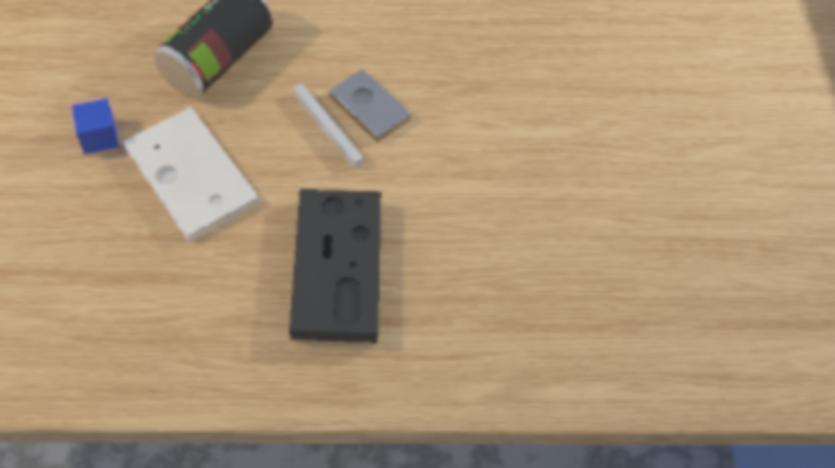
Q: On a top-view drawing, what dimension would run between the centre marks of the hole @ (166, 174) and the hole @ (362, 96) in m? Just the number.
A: 0.22
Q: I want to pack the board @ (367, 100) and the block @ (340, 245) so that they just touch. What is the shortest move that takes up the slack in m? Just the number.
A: 0.07
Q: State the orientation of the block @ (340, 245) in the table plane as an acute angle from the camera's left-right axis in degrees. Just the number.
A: 90
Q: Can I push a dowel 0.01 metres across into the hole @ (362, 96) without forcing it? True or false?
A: True
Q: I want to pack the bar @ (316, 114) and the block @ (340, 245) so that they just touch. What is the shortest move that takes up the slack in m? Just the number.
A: 0.04
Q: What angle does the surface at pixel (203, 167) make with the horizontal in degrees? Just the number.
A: 0
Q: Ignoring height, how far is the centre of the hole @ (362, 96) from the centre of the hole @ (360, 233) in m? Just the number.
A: 0.17
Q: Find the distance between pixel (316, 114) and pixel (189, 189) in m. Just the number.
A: 0.15
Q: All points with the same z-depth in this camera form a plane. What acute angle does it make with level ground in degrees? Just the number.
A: 31
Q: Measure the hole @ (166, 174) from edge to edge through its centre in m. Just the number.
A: 0.02
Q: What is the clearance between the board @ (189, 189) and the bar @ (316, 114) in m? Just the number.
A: 0.10
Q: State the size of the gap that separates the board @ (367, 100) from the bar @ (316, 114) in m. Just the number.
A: 0.02
